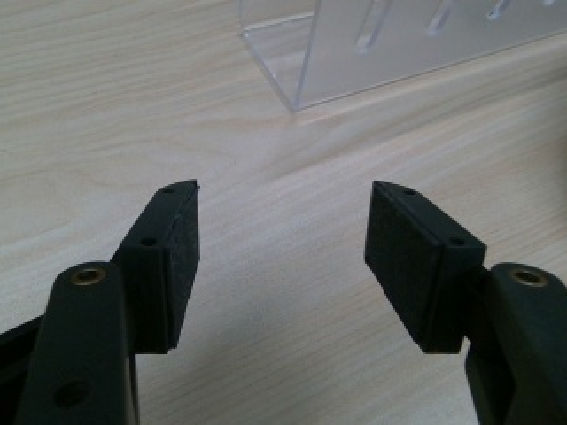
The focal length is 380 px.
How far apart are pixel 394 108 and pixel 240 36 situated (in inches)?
3.65

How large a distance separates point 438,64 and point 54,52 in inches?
7.88

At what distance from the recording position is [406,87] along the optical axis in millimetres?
206

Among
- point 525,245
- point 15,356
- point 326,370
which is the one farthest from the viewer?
point 525,245

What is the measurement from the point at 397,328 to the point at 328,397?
0.116 ft

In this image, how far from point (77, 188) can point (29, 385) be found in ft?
0.390

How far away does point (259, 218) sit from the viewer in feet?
0.507

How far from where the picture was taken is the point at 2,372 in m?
0.061

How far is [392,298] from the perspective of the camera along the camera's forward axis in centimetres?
9.8

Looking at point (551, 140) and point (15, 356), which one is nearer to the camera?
point (15, 356)

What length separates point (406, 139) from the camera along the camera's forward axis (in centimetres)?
18.8

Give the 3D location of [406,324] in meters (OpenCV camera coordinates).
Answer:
(0.028, 0.026, 0.091)

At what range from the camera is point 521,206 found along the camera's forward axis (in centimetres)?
17.8

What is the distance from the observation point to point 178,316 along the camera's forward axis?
8.1cm

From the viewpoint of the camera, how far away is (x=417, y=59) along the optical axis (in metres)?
0.195

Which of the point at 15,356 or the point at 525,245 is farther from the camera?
the point at 525,245

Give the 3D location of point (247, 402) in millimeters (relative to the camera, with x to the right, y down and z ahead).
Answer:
(-12, 60, 120)

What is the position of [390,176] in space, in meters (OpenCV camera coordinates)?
(0.048, -0.016, 0.175)

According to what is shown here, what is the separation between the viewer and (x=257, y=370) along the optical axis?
12.6 cm

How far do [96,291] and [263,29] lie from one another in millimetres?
189

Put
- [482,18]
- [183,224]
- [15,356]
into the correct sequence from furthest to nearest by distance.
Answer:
1. [482,18]
2. [183,224]
3. [15,356]

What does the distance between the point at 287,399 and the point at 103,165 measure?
0.116 meters
